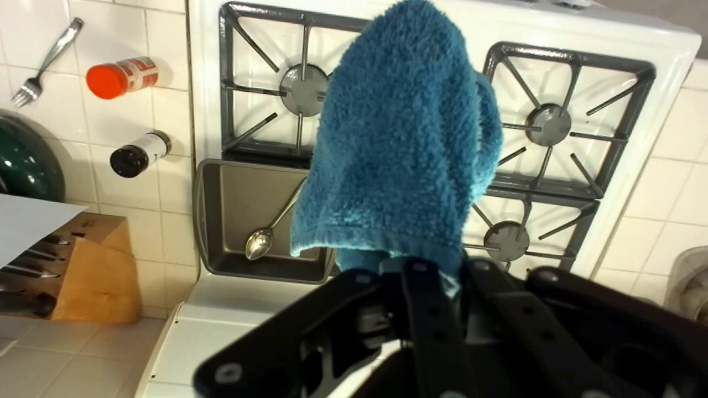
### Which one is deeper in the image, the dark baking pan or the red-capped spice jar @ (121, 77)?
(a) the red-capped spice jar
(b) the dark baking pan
(b)

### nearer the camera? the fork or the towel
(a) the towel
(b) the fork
(a)

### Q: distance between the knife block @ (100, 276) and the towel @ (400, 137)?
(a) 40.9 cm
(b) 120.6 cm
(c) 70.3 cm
(c)

